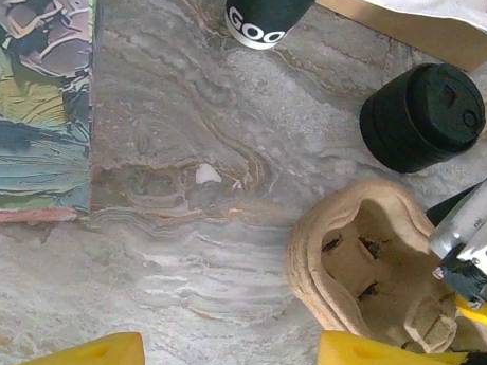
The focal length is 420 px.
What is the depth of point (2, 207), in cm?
24.8
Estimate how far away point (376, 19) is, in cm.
43.4
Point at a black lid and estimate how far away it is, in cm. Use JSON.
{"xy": [422, 116], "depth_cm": 34.6}
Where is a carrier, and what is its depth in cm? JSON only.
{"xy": [362, 262], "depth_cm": 32.4}
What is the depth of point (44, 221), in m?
0.297
